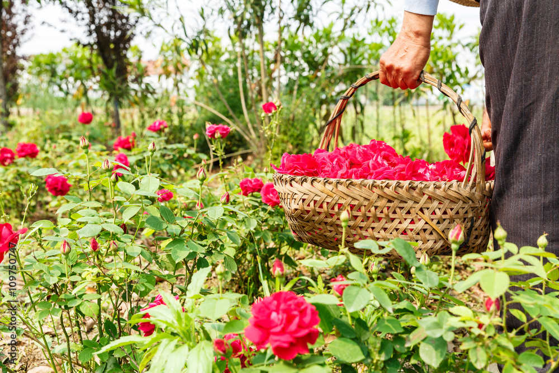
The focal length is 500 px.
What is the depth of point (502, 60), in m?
0.958
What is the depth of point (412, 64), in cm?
102.8
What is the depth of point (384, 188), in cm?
88.4
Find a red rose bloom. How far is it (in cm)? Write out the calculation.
Pixel: (283, 324)
Opposite edges: (249, 321), (317, 329)
Apparent span = √((317 − 249)² + (329 − 321)²) = 68 px
Physical span ≈ 8.9 cm
Distance = focal length × physical span / apparent span = 500 × 8.9 / 68 = 65.4 cm
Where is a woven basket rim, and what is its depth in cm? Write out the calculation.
Pixel: (380, 180)
Opposite edges: (273, 174), (493, 182)
Apparent span = √((493 − 273)² + (182 − 174)²) = 220 px
Physical span ≈ 38.7 cm
Distance = focal length × physical span / apparent span = 500 × 38.7 / 220 = 88.0 cm
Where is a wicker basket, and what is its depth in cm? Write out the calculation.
Pixel: (391, 199)
Opposite edges: (282, 202), (490, 196)
Apparent span = √((490 − 282)² + (202 − 196)²) = 208 px
Physical span ≈ 38.1 cm
Distance = focal length × physical span / apparent span = 500 × 38.1 / 208 = 91.6 cm
